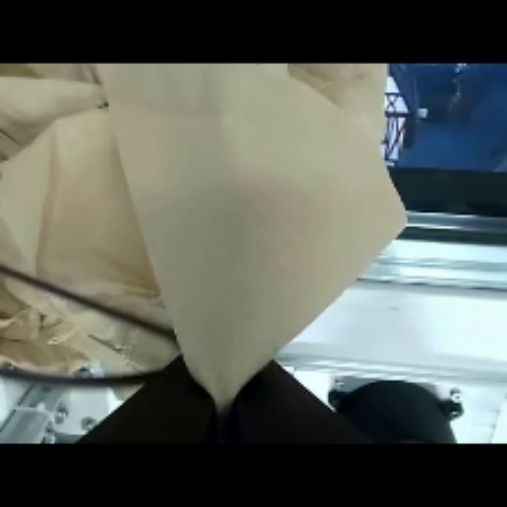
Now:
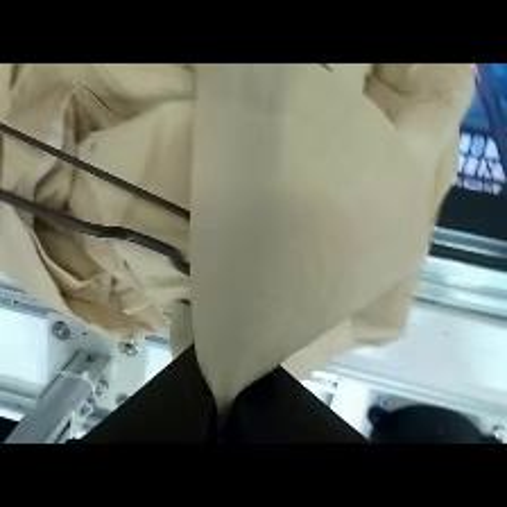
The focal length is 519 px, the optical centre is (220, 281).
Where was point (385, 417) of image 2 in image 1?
[344, 399]
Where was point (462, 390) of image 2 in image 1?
[415, 361]
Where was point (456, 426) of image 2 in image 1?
[413, 397]
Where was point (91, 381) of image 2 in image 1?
[48, 412]
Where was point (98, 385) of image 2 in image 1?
[57, 415]
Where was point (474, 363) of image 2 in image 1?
[421, 333]
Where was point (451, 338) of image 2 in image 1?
[395, 312]
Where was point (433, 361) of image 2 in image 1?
[382, 337]
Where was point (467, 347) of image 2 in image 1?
[412, 318]
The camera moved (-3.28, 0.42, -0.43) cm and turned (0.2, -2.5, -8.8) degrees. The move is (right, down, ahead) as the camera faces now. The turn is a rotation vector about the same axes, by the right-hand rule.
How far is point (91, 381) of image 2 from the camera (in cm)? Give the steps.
In image 1: (48, 412)
Lens distortion: small
Corrected for the turn = (48, 412) rotated by (-0.2, 2.5, 8.8) degrees = (55, 386)
Disparity in x = 55 - 91 = -36 px
Pixels from centre = 55 - 220 = -165 px
Depth = (focal length * move right - pixels from centre * move ahead) / disparity = (519 * (-3.28) - (-165) * (-0.43)) / (-36) = (-1702.32 - 70.95) / (-36) = -1773.27 / (-36) = 49.3 cm
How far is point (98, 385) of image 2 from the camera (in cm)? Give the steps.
In image 1: (57, 415)
Lens distortion: small
Corrected for the turn = (57, 415) rotated by (-0.2, 2.5, 8.8) degrees = (63, 391)
Disparity in x = 63 - 98 = -35 px
Pixels from centre = 63 - 220 = -157 px
Depth = (focal length * move right - pixels from centre * move ahead) / disparity = (519 * (-3.28) - (-157) * (-0.43)) / (-35) = (-1702.32 - 67.51) / (-35) = -1769.83 / (-35) = 50.6 cm
